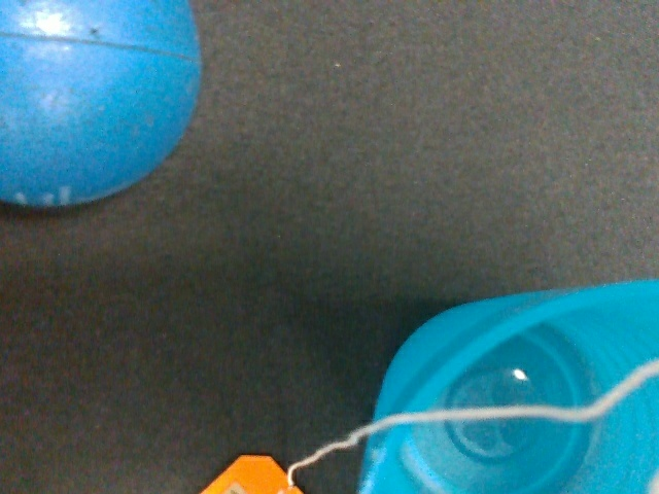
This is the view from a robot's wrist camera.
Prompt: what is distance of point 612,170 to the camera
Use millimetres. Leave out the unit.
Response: 157

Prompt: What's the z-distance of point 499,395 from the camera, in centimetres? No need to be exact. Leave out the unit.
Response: 16

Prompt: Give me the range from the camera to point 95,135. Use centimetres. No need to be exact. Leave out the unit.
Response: 11

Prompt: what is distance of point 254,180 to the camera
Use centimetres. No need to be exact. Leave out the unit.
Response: 16

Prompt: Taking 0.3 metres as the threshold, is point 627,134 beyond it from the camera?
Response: no

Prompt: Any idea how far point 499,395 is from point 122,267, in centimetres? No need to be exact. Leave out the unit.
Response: 10

